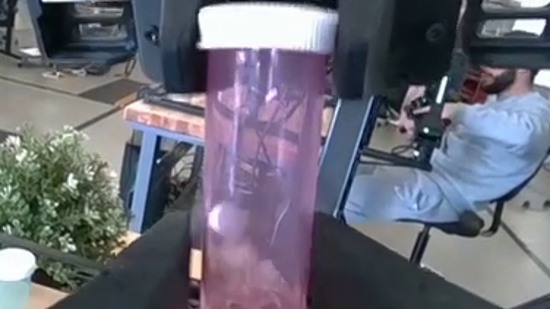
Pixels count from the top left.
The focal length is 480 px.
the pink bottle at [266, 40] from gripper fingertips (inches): 1.8
